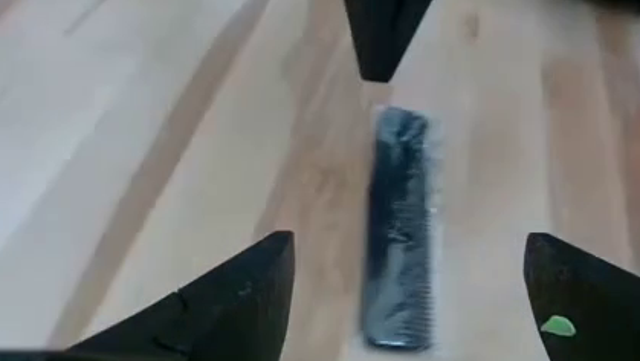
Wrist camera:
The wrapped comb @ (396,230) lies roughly 117 mm from the fingertips.
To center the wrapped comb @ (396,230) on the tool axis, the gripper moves 4 mm to the right and 51 mm down.
